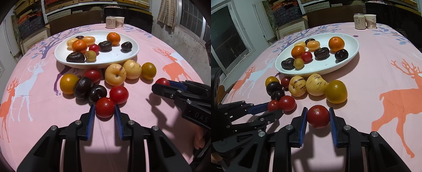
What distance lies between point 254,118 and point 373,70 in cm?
29.9

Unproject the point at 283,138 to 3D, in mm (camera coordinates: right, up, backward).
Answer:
(-26, -41, -61)

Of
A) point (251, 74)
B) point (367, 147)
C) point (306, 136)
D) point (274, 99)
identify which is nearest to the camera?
point (367, 147)

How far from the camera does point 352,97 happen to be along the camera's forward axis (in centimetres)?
15.2

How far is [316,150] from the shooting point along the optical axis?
10.9 cm

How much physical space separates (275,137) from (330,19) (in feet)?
4.620

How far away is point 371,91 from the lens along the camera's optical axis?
0.484 feet

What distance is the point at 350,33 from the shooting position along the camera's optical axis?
36.9cm

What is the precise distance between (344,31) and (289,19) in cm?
138.6

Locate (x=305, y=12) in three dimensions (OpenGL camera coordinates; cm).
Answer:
(-17.7, 113.6, -110.0)

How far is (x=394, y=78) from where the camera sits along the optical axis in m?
0.145

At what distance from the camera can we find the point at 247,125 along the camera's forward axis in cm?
9.5

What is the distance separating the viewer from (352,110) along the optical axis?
5.36 inches

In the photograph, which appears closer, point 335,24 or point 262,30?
point 335,24

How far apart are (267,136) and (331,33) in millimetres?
367

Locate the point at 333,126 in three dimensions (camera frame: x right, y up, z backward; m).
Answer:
(0.016, -0.037, -0.080)

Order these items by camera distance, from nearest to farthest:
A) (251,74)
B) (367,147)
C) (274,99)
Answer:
(367,147) < (274,99) < (251,74)

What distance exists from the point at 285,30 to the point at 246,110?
5.148 feet

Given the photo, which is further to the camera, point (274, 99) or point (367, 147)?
point (274, 99)

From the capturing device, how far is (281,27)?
131.0 centimetres

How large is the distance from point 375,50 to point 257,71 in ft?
1.488

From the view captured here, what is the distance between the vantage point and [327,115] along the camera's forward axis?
10.5 centimetres
